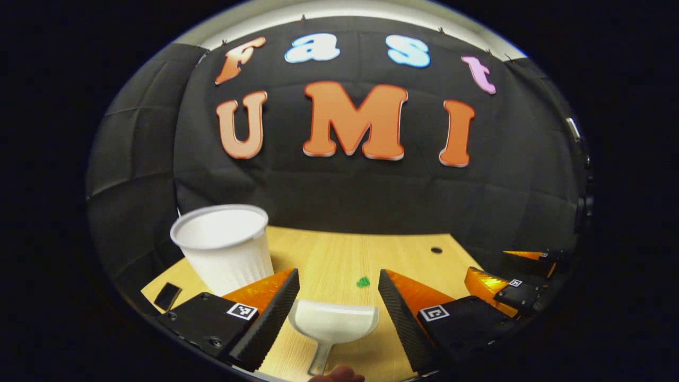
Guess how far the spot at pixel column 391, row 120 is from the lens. Approx. 529 millimetres
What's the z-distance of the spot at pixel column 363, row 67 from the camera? Approx. 463 millimetres
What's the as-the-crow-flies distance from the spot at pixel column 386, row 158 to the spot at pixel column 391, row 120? Approx. 160 millimetres
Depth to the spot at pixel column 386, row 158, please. Approx. 584 millimetres
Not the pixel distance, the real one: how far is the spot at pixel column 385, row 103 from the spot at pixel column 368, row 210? Approx. 473 millimetres
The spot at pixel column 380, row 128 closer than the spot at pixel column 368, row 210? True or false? True
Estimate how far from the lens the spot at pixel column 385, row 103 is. Approx. 508 millimetres
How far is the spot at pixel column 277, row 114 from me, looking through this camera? Approx. 573 millimetres
